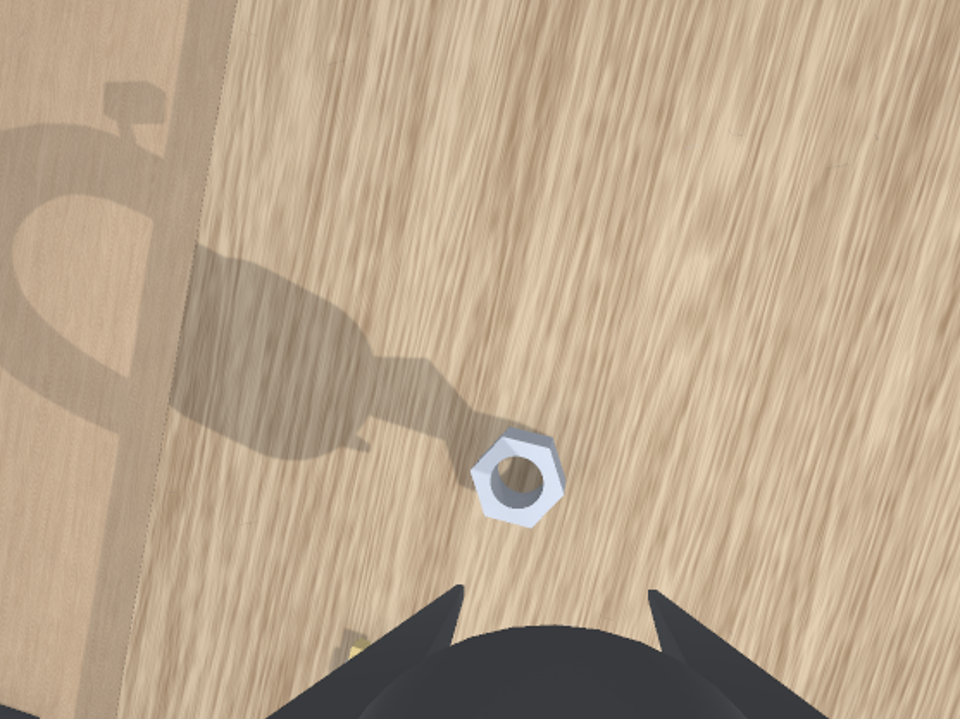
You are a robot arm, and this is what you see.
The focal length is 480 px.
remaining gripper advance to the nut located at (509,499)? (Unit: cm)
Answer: 6.4 centimeters.
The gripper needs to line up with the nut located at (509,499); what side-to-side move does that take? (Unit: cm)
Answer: Left by 2.2 centimeters.
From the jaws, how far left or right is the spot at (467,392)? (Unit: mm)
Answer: Left by 44 millimeters.
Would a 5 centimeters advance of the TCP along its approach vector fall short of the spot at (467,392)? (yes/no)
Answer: Yes.
